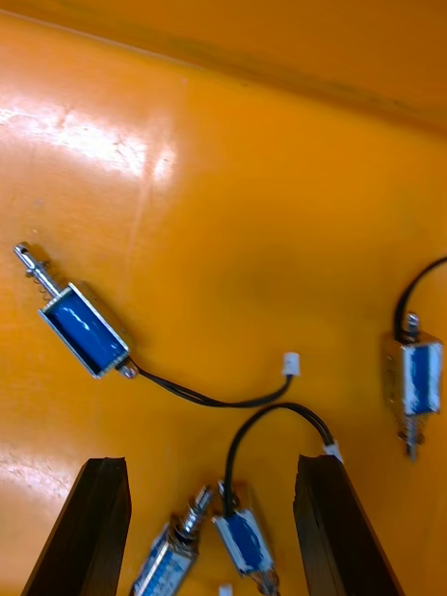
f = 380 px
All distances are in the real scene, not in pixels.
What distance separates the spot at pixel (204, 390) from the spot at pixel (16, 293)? 7.8 cm
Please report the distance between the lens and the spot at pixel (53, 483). 14.7 cm
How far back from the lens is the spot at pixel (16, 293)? 13.3 cm
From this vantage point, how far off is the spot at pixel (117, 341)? 12.8 cm
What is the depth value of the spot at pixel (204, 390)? 14.6 cm
